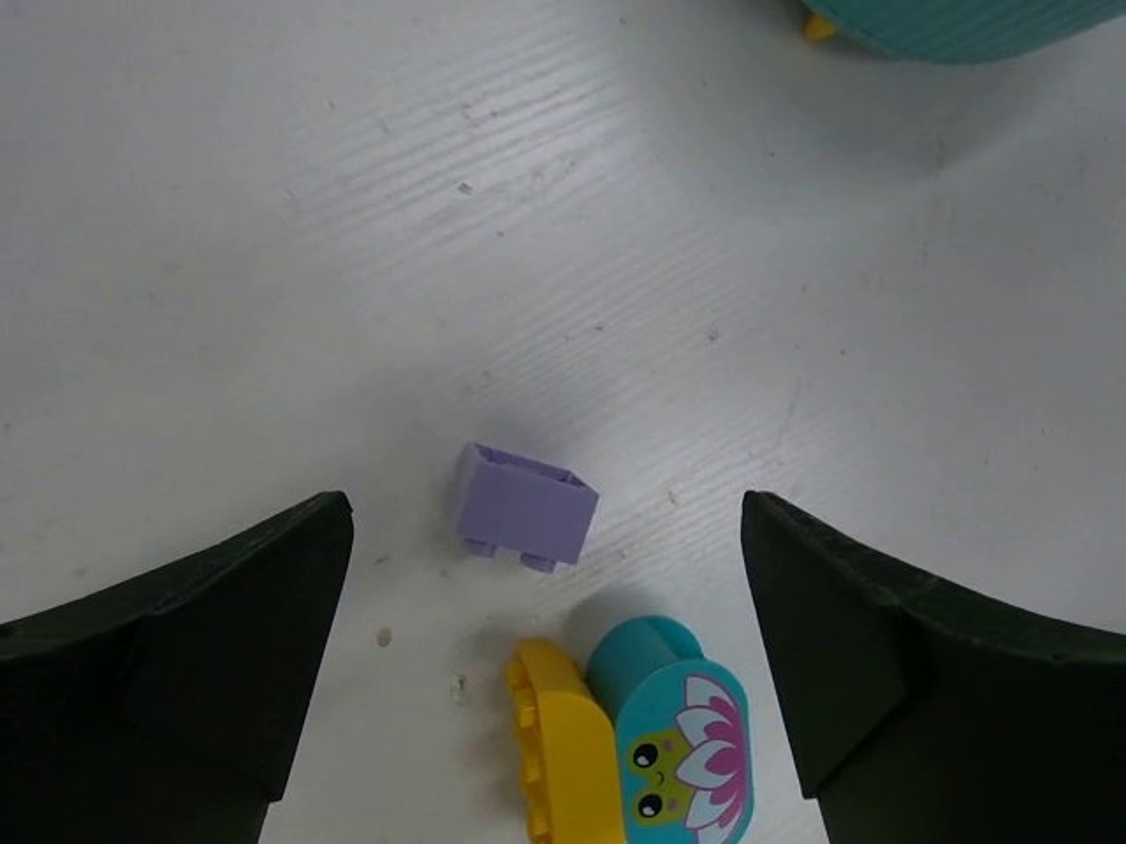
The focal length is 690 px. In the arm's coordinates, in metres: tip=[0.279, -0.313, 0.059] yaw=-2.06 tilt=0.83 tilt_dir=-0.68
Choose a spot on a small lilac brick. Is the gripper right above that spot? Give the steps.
Small lilac brick: at (521, 505)
Spot straight below the gripper: (529, 493)
Gap right in the picture ≈ -0.002 m
Gap up in the picture ≈ -0.002 m
Picture right, in the arm's axes = (cos(yaw), sin(yaw)) = (cos(-2.06), sin(-2.06)) = (-0.470, -0.883)
Picture up, in the arm's axes = (-sin(yaw), cos(yaw)) = (0.883, -0.470)
Move = gap right × picture right + gap up × picture up = -0.002 × (-0.470, -0.883) + (-0.002) × (0.883, -0.470) = (-0.001, 0.003) m
New position = tip + move = (0.279, -0.313) + (-0.001, 0.003) = (0.278, -0.310) m
Length of the move = √((-0.001)² + 0.003²) = 0.003 m
Lined up (within 0.02 m)? 0.003 < 0.02, so yes
